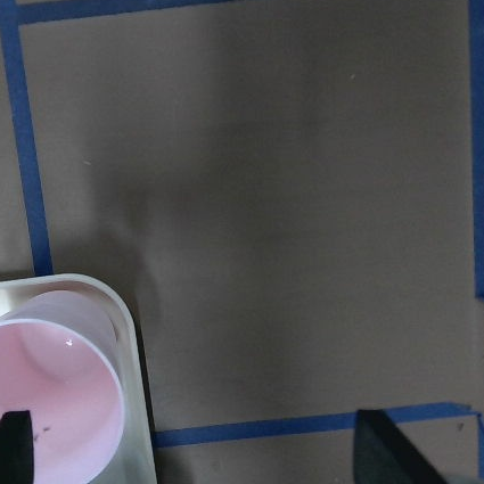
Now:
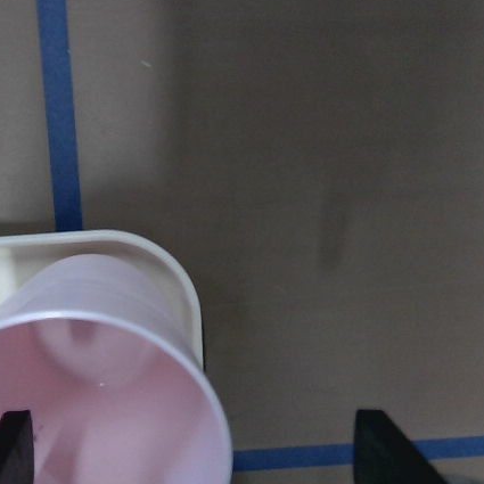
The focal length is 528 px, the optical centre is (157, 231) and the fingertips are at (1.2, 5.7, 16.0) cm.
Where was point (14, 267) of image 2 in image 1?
[7, 302]
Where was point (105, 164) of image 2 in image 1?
[66, 229]
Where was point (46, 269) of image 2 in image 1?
[27, 302]
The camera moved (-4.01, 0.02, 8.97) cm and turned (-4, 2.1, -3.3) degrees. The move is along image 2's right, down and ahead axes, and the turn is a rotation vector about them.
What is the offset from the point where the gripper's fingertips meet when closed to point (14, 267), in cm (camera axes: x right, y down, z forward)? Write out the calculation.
Match in image 1: (7, 302)
Lens distortion: small
Corrected for the turn = (7, 302) rotated by (4, -2.1, 3.3) degrees = (-16, 256)
Disparity in x = -16 - 14 = -30 px
Pixels from centre = -16 - 157 = -173 px
Depth = (focal length * move right - pixels from centre * move ahead) / disparity = (528 * (-4.01) - (-173) * 8.97) / (-30) = (-2117.28 - (-1551.81)) / (-30) = -565.47 / (-30) = 18.8 cm
Right of the camera = (x - centre x) * depth / focal length = (14 - 157) * 18.8 / 528 = -5.1 cm
Down from the camera = (y - centre y) * depth / focal length = (267 - 231) * 18.8 / 528 = 1.3 cm
Offset = (right, down, depth) - fingertips = (-5.1, 1.3, 18.8) - (1.2, 5.7, 16.0) = (-6.3, -4.4, 2.8) cm
Between the fingers? no
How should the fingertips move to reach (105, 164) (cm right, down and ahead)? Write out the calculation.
Match in image 1: (66, 229)
Lens distortion: small
Corrected for the turn = (66, 229) rotated by (4, -2.1, 3.3) degrees = (47, 186)
Disparity in x = 47 - 105 = -58 px
Pixels from centre = 47 - 157 = -110 px
Depth = (focal length * move right - pixels from centre * move ahead) / disparity = (528 * (-4.01) - (-110) * 8.97) / (-58) = (-2117.28 - (-986.7)) / (-58) = -1130.58 / (-58) = 19.5 cm
Right of the camera = (x - centre x) * depth / focal length = (105 - 157) * 19.5 / 528 = -1.9 cm
Down from the camera = (y - centre y) * depth / focal length = (164 - 231) * 19.5 / 528 = -2.5 cm
Offset = (right, down, depth) - fingertips = (-1.9, -2.5, 19.5) - (1.2, 5.7, 16.0) = (-3.1, -8.2, 3.5) cm
Between the fingers? no
